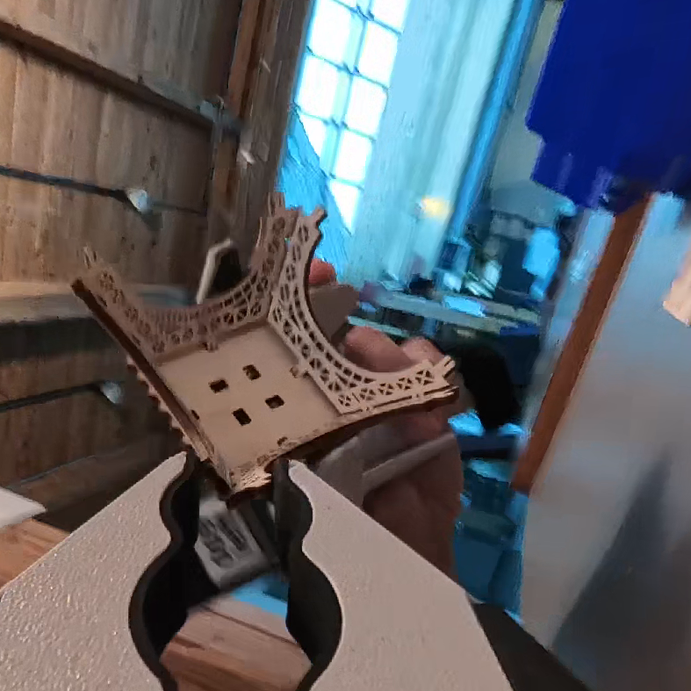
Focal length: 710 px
Identify whichever of the spot at pixel (x=522, y=364) and the spot at pixel (x=118, y=232) lies farther from the camera.
The spot at pixel (x=118, y=232)
So how far away from us is the spot at pixel (x=254, y=358) in this picture?
About 0.2 m
How far from the camera would you say the spot at pixel (x=17, y=116) is?
About 3.8 m
Which is closer: the spot at pixel (x=671, y=543), the spot at pixel (x=386, y=404)?
The spot at pixel (x=386, y=404)
